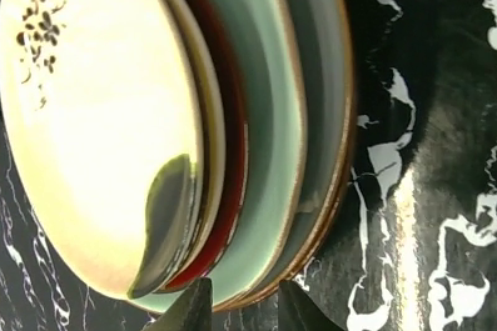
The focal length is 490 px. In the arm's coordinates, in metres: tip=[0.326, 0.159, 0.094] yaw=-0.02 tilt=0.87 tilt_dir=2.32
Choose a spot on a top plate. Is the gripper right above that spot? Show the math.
Top plate: pixel (98, 91)
Going straight down, the gripper lands at: (369, 229)
Error right in the image ≈ -0.101 m
Error up in the image ≈ 0.058 m
Image right, in the arm's axes = (cos(yaw), sin(yaw)) = (cos(-0.02), sin(-0.02)) = (1.000, -0.020)
Image up, in the arm's axes = (-sin(yaw), cos(yaw)) = (0.020, 1.000)
Move = error right × image right + error up × image up = -0.101 × (1.000, -0.020) + 0.058 × (0.020, 1.000) = (-0.100, 0.060) m
Target = tip + move = (0.326, 0.159) + (-0.100, 0.060) = (0.226, 0.219) m
Distance to move = √((-0.100)² + 0.060²) = 0.117 m
Lined up (within 0.02 m)? 0.117 ≥ 0.02, so no
